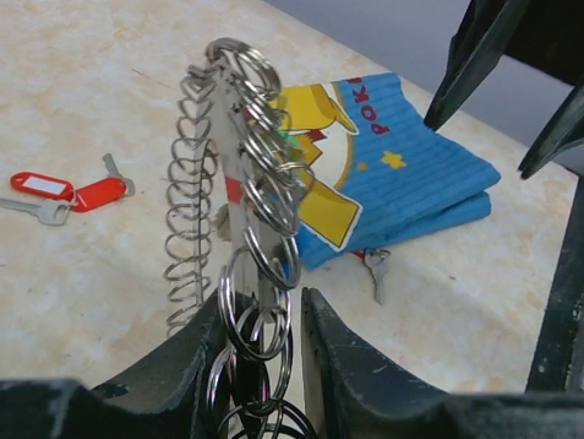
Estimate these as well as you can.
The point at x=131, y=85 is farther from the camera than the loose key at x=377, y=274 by 0.08 m.
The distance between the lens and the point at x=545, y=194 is 0.56 m.
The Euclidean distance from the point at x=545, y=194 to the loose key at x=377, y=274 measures 0.28 m.
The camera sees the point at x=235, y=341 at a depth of 0.11 m.
